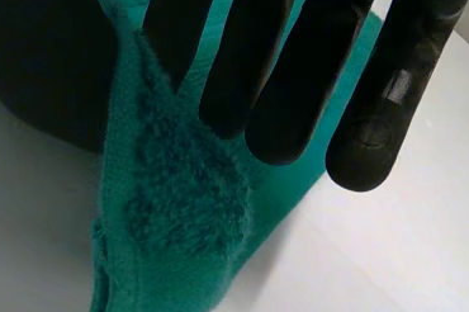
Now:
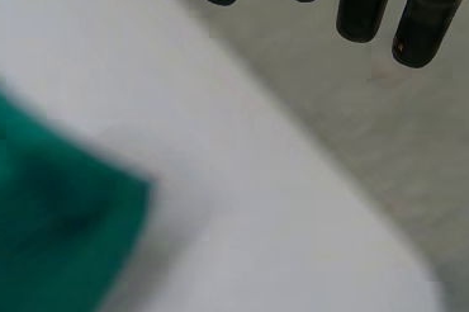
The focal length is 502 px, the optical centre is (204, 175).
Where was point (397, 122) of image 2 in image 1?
out of view
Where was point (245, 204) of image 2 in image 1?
[450, 91]
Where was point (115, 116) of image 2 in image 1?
hidden
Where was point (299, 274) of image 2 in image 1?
out of view
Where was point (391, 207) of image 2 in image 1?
out of view
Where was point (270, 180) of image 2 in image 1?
[460, 77]
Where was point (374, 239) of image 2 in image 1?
out of view
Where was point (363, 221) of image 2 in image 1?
out of view
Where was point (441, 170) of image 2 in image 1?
out of view
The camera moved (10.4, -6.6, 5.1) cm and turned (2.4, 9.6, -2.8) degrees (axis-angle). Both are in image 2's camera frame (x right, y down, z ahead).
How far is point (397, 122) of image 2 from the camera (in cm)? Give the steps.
In image 1: out of view, so can't triangulate
Estimated depth ≈ 57.8 cm
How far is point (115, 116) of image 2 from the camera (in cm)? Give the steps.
In image 1: hidden, so can't triangulate
Estimated depth ≈ 34.4 cm
